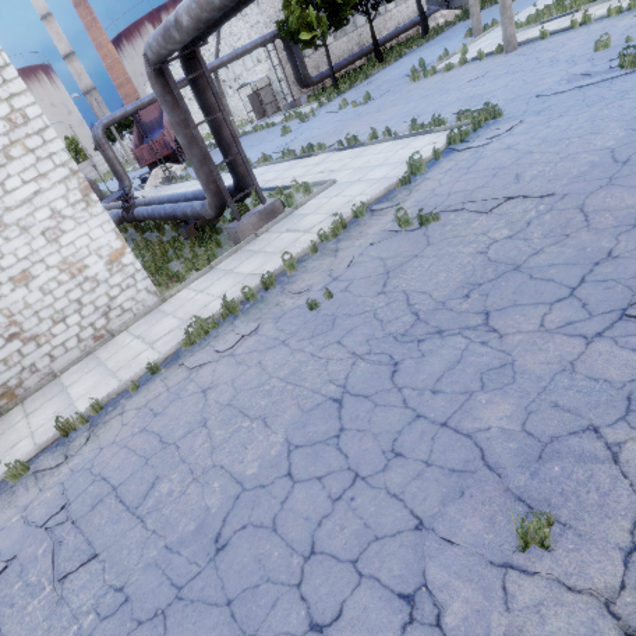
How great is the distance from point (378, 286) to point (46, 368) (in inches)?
335

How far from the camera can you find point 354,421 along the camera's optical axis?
5472 millimetres

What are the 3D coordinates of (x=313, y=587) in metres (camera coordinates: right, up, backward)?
(-0.05, -2.46, -3.84)

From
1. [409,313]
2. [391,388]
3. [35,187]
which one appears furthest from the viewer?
[35,187]

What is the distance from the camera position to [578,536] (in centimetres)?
356

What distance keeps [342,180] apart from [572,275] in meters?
9.50

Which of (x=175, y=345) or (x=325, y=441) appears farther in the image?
(x=175, y=345)

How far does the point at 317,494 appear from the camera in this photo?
15.5 feet

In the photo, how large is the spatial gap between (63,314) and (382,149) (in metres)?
11.3

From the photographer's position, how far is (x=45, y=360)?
10551mm

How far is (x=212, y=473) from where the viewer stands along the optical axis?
5.55m

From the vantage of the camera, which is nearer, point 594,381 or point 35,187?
point 594,381

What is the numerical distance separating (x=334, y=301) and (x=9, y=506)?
21.4ft

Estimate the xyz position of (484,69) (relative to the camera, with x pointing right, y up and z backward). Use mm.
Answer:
(6490, 9793, -19912)

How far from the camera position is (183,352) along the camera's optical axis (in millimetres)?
8698

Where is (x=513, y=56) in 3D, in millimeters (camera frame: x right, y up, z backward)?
(7459, 10026, -19589)

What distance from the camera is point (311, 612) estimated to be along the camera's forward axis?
3.66m

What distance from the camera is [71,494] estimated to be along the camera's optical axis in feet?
20.4

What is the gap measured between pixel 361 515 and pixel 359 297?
4374mm

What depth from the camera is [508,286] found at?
672 centimetres

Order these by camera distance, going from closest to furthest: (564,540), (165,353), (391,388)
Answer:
(564,540), (391,388), (165,353)

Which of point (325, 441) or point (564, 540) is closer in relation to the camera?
point (564, 540)

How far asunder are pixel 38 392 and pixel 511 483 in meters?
10.4
